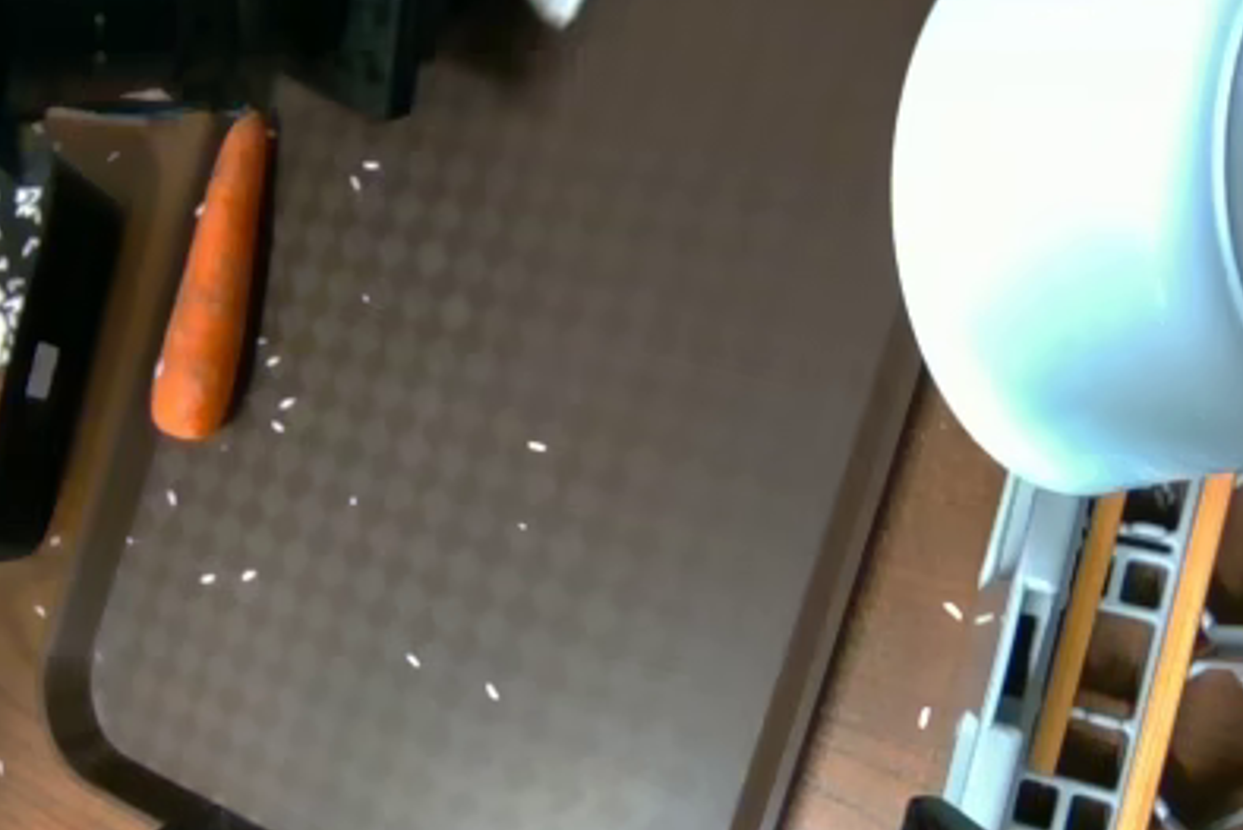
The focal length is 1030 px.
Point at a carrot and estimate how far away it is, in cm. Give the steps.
Location: (212, 307)
Edges: (179, 438), (263, 120)
Size in the image = sqrt((263 - 179)^2 + (438 - 120)^2) = 329 px
Real size ≈ 13.4 cm
Depth = focal length * real size / size in the image = 1030 * 13.4 / 329 = 42.0 cm
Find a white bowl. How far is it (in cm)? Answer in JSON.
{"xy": [1194, 134], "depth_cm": 15.5}
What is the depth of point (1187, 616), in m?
0.272
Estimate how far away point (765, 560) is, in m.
0.332
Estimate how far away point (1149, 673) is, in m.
0.275
